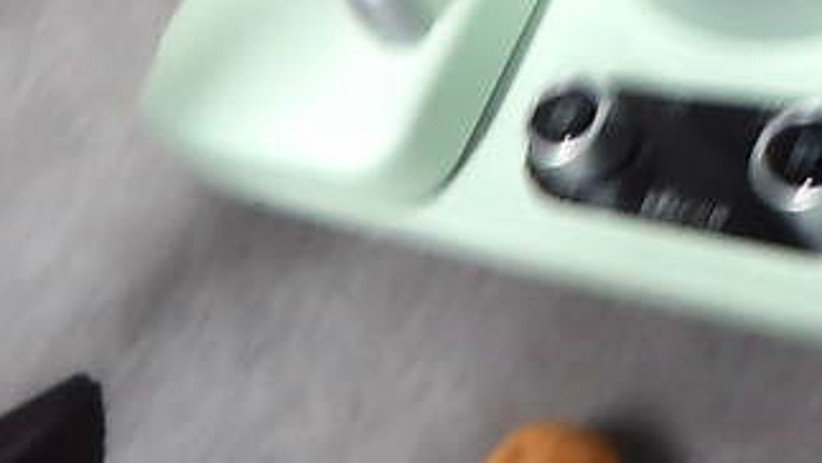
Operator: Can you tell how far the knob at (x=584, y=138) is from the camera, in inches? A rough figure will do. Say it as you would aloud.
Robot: Fourteen inches.
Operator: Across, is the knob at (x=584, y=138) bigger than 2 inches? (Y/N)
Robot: N.
